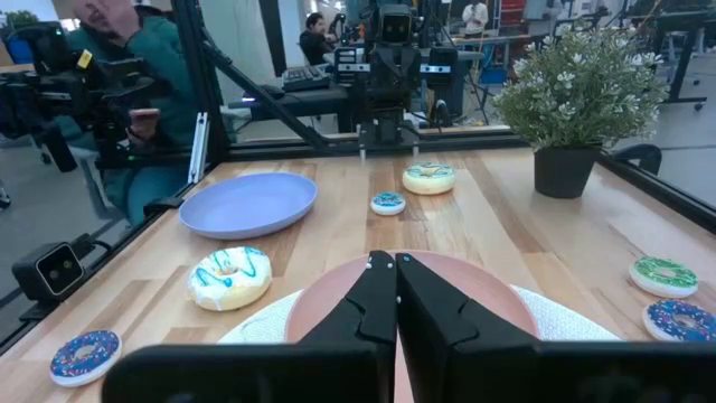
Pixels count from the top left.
<question>Which is nearest the camera out of the surface at (443, 159) and the surface at (219, 227)?</question>
<answer>The surface at (219, 227).</answer>
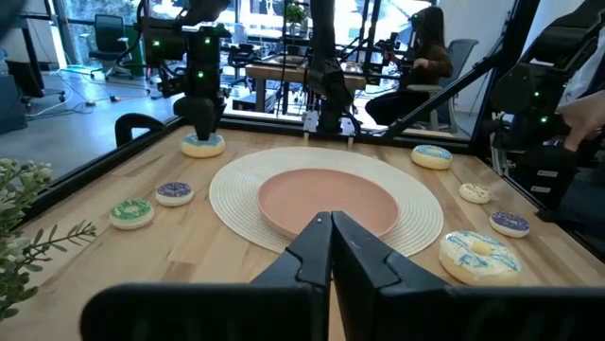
<question>Which is nearest the camera out of the surface at (241, 305) and the surface at (548, 264)?</question>
<answer>The surface at (241, 305).</answer>
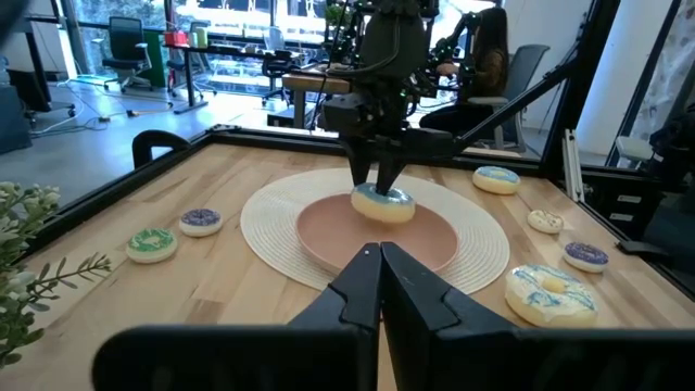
<question>Which is nearest the camera out of the surface at (358, 367) and the surface at (181, 21)?</question>
<answer>The surface at (358, 367).</answer>
